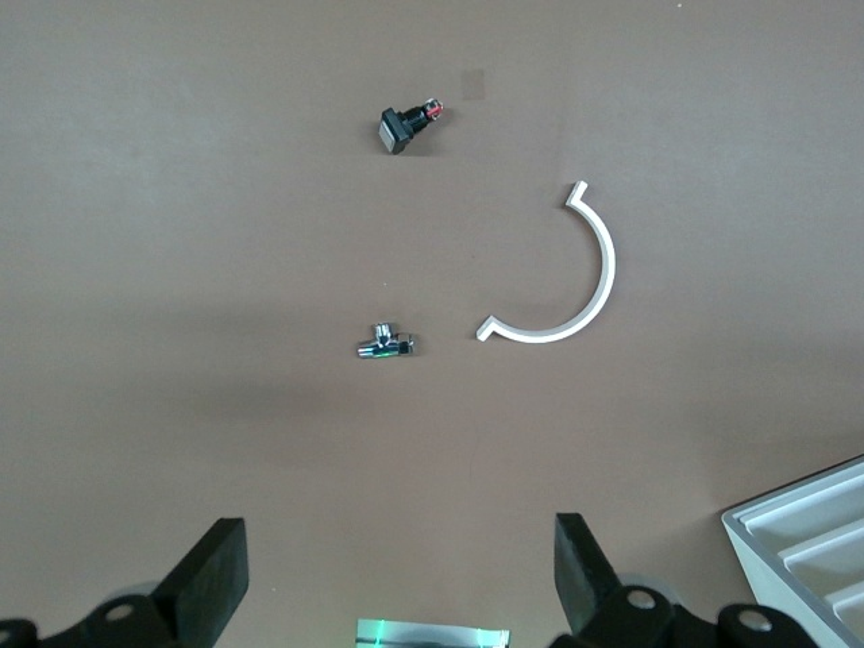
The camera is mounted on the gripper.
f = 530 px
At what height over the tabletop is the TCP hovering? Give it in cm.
42.1 cm
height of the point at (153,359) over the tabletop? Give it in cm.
0.0 cm
